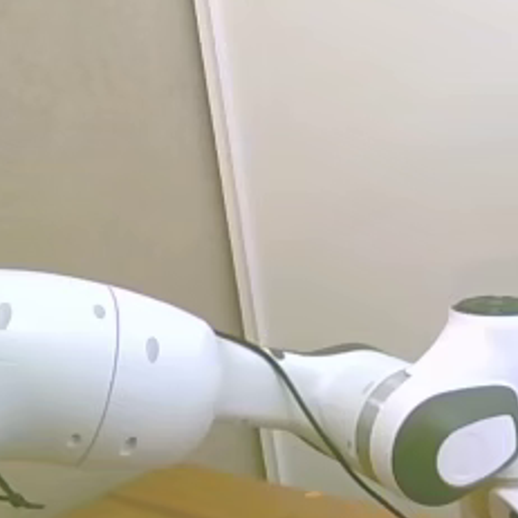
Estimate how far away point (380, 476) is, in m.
0.633
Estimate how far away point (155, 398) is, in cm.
48.3
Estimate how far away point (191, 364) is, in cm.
49.6
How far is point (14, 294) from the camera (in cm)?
45.9
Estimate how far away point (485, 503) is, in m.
0.693
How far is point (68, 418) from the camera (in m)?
0.465
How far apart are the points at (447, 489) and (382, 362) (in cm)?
11.9
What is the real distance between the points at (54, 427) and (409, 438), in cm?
24.4
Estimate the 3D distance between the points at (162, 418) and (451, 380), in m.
0.225
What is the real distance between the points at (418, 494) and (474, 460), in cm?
4.6
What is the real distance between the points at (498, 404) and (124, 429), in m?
0.271
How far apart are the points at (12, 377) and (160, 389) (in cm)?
7.8
